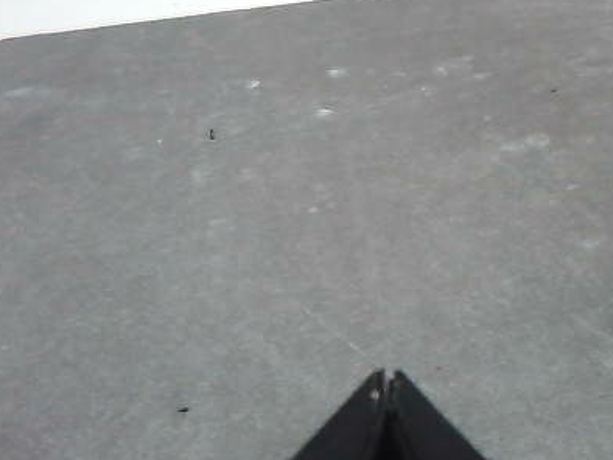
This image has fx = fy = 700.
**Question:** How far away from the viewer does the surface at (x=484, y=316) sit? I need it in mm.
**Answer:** 292 mm, roughly.

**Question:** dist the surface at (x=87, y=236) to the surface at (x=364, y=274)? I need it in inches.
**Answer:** 6.1 in or so.

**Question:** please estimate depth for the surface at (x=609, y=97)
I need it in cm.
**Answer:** It's 44.3 cm away.

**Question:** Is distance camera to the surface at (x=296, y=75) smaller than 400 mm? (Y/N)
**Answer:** N

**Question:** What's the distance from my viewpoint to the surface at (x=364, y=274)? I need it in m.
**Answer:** It's about 0.329 m away.

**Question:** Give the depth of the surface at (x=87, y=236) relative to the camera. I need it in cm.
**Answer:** 39.0 cm from the camera.

